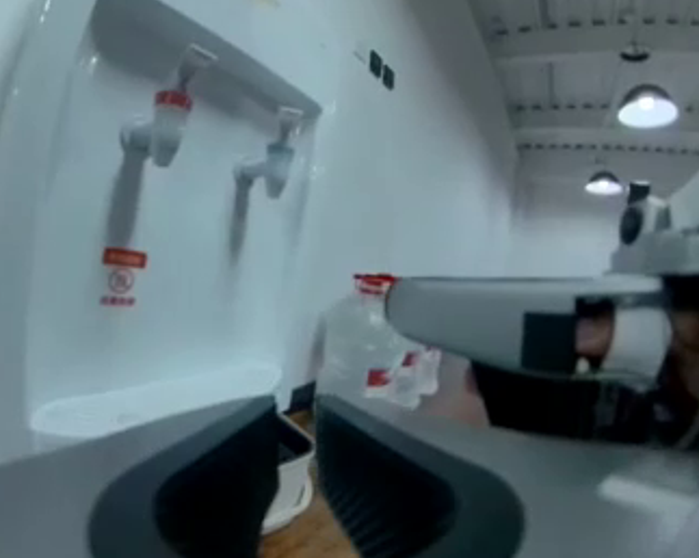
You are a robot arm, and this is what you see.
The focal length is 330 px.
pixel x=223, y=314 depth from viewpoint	283 millimetres.
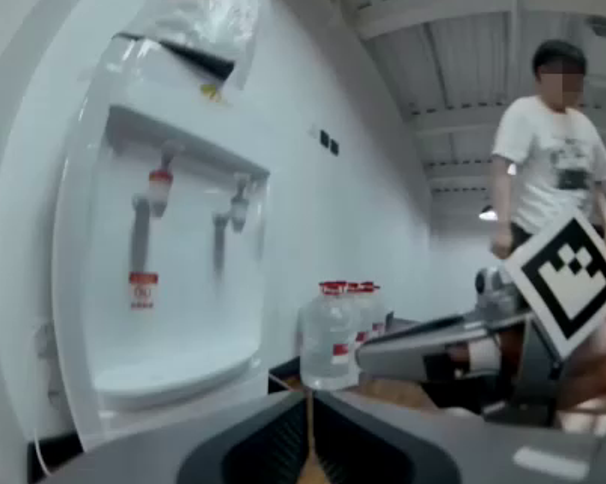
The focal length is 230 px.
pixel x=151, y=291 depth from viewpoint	238 millimetres.
